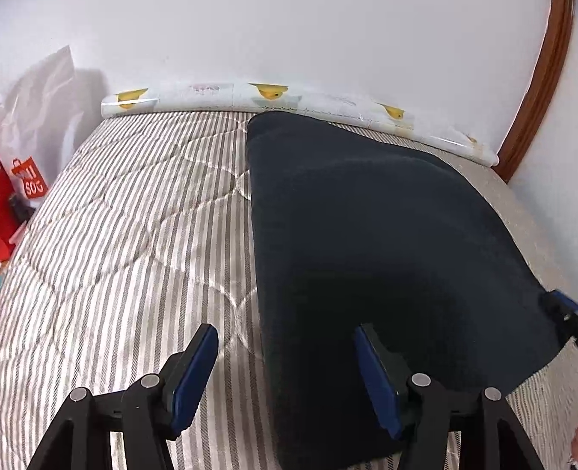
the depth at the striped quilted bed at pixel (128,238), in inches? Digits only.

7.9

Work out how far the dark navy garment at pixel (376,242) is from the camera's viewpoint. Report lengths in inches. Digits only.

5.7

